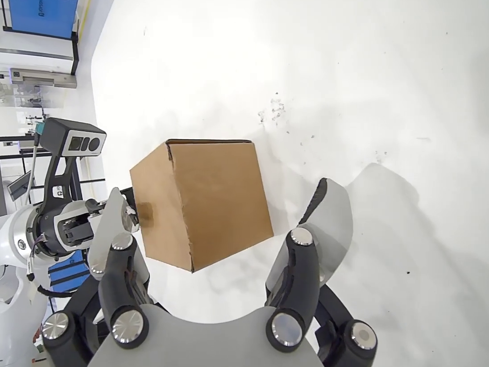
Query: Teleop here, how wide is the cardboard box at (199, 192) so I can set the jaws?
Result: 110mm.
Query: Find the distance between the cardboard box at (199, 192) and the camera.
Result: 145mm.
